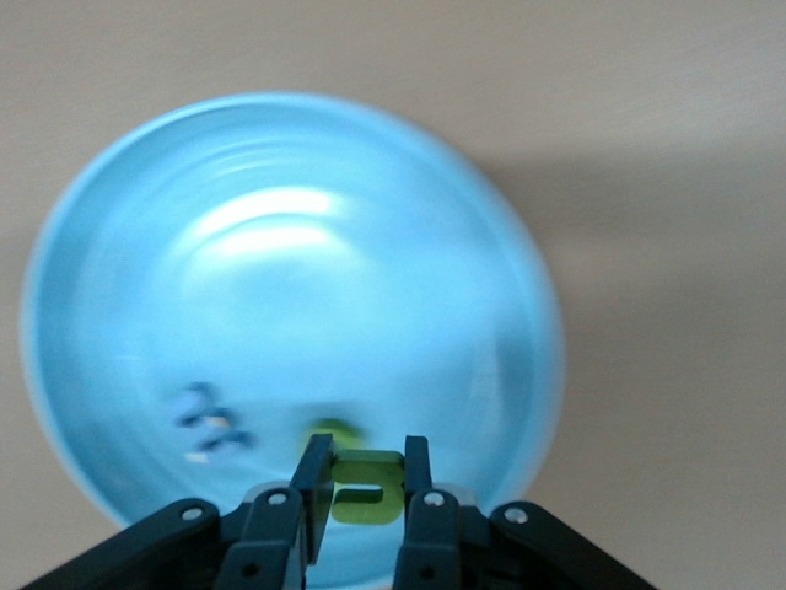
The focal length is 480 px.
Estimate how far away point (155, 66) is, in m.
0.182
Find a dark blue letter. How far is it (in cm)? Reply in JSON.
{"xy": [206, 422], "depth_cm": 20.3}
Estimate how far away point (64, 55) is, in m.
0.183
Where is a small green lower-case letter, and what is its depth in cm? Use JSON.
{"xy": [365, 487], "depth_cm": 15.1}
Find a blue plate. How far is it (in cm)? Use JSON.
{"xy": [405, 197], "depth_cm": 17.8}
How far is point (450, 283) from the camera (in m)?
0.187
